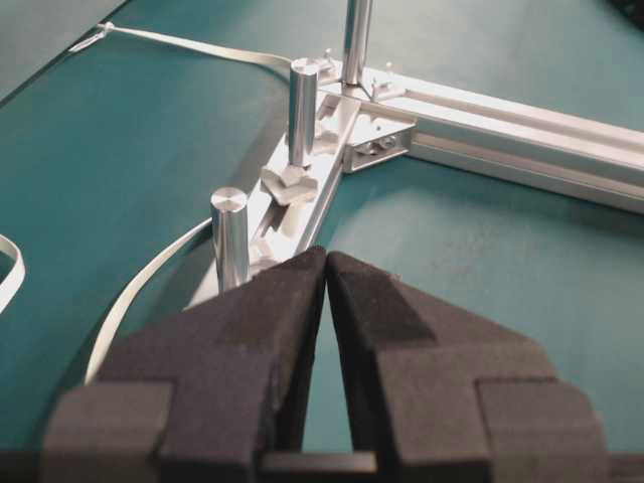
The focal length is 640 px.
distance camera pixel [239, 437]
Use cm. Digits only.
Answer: 8.6
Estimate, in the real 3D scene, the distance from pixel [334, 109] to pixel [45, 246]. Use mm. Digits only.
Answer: 154
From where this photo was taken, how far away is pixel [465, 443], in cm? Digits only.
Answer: 8.6
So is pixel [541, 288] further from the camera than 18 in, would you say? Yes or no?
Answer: no
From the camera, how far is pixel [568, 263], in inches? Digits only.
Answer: 12.0
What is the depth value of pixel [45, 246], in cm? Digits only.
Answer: 28.7
